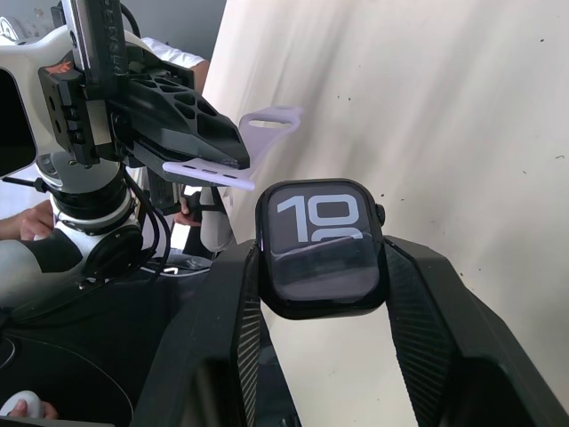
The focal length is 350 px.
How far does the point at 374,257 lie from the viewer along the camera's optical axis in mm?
91

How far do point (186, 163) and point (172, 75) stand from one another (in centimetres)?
7.0

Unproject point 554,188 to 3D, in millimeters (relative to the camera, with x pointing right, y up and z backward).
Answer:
(83, 7, -108)

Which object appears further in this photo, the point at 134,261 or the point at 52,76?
the point at 134,261

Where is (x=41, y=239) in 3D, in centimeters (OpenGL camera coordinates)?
(-21.9, -2.5, -31.2)

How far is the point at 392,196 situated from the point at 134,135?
11.9cm

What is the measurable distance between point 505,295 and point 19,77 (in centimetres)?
20.2

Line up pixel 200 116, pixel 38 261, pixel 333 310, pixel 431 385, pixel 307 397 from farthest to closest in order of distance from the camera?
pixel 38 261 → pixel 307 397 → pixel 200 116 → pixel 333 310 → pixel 431 385

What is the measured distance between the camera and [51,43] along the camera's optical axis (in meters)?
0.15

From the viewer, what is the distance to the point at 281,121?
6.09 inches

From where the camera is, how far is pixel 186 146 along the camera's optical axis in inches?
4.55

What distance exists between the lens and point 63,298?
0.33 m

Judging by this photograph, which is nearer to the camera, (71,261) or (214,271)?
(214,271)

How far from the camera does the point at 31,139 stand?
0.499 ft

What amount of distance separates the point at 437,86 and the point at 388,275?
107 millimetres

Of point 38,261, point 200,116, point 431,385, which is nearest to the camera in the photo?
point 431,385

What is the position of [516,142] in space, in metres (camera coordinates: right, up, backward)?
(0.080, 0.024, -0.121)

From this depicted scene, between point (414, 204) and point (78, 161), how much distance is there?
148 millimetres

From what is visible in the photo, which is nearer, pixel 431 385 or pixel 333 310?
pixel 431 385

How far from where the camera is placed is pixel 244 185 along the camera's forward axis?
0.363 ft

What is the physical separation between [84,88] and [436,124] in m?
0.14

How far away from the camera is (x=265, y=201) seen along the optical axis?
0.10 m

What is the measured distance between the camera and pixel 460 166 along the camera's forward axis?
139 millimetres
